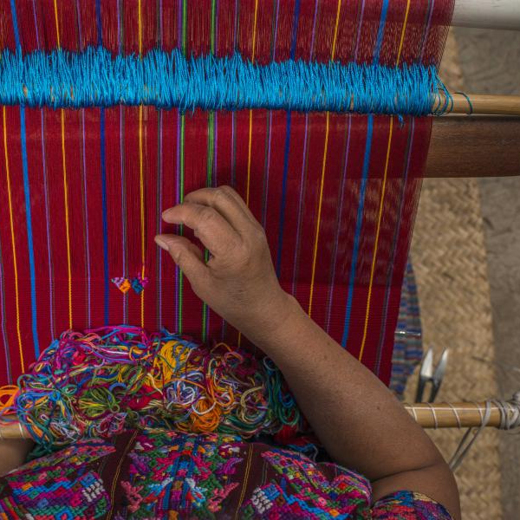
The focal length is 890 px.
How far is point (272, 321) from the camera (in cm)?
70.0
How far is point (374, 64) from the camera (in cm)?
71.5
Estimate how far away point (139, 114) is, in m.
0.721
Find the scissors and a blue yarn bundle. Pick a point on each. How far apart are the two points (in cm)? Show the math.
Scissors: pixel (431, 375), depth ~ 95.6 cm
Blue yarn bundle: pixel (194, 81), depth ~ 70.4 cm
Gap across the image ~ 37.3 cm
Depth gap = 95.6 - 70.4 = 25.2 cm
Total distance = sqrt(gap across the image**2 + depth gap**2) = sqrt(37.3**2 + 25.2**2) = 45.0 cm
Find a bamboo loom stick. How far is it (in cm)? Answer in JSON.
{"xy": [9, 432], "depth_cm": 77.0}
